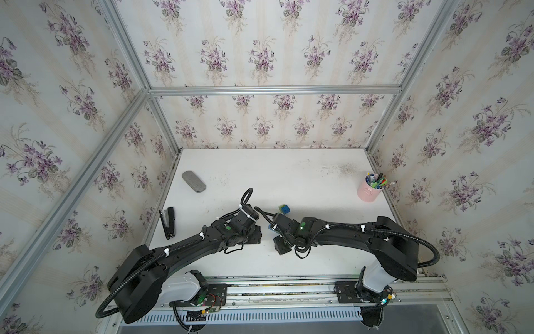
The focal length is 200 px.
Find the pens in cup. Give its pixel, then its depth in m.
(373, 180), 0.963 m
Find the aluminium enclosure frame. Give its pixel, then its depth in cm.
(51, 229), 50.4 cm
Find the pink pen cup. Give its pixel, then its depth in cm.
(366, 192), 94.5 cm
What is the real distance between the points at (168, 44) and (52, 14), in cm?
34.0
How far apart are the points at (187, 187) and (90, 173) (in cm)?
44.7
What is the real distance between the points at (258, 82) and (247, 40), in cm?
18.2
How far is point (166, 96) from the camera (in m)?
0.992
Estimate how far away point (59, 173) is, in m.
0.567
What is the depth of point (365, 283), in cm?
62.4
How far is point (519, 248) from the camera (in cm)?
55.2
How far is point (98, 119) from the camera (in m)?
0.697
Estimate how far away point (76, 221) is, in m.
0.612
